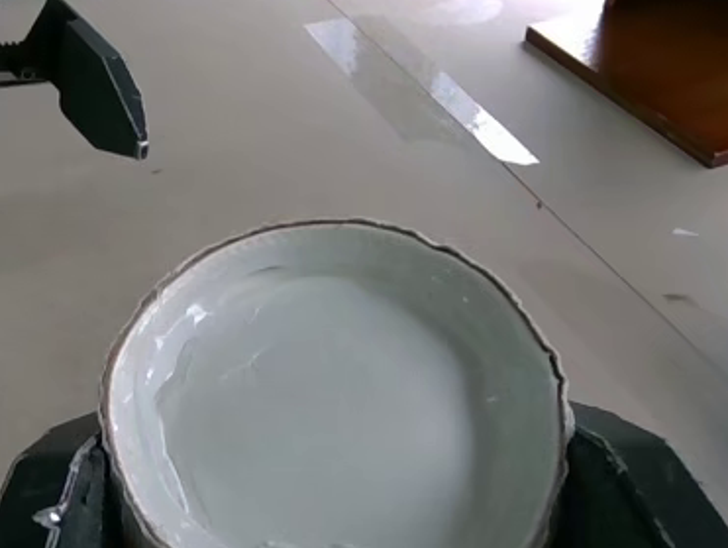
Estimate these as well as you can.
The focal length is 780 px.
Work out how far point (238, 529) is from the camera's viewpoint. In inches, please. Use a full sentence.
Point (238, 529) has a depth from the camera of 3.1in.
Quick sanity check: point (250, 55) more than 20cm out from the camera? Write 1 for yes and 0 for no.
1
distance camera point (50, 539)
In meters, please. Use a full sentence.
The distance from the camera to point (50, 539) is 0.064m.
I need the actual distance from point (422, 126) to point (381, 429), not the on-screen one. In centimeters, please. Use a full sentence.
The 3D distance between point (422, 126) and point (381, 429) comes to 38.0cm.
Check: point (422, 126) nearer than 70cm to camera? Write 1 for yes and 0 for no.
1
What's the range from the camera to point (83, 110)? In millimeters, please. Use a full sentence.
The camera is separated from point (83, 110) by 239mm.
